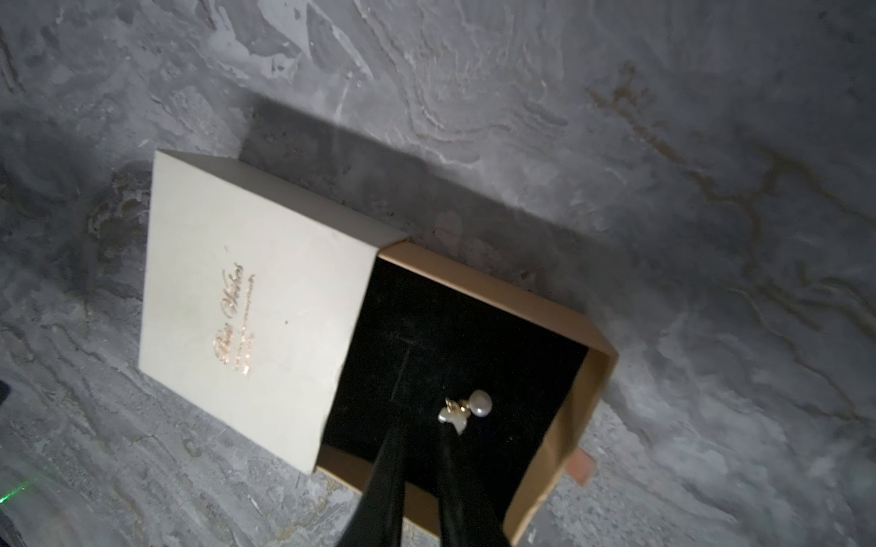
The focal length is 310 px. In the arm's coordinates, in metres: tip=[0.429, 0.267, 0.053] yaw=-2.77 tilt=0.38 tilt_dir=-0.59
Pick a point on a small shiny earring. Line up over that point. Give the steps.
Small shiny earring: at (454, 415)
Going straight down, the gripper lands at: (441, 395)
Gap right in the image ≈ 0.006 m
Gap up in the image ≈ -0.004 m
Image right, in the arm's axes = (cos(yaw), sin(yaw)) = (cos(-2.77), sin(-2.77)) = (-0.932, -0.363)
Image up, in the arm's axes = (-sin(yaw), cos(yaw)) = (0.363, -0.932)
Move = gap right × image right + gap up × image up = 0.006 × (-0.932, -0.363) + (-0.004) × (0.363, -0.932) = (-0.007, 0.002) m
Target = tip + move = (0.429, 0.267) + (-0.007, 0.002) = (0.422, 0.269) m
Length of the move = √((-0.007)² + 0.002²) = 0.007 m
Lined up before the move (within 0.02 m)? 0.007 < 0.02, so yes
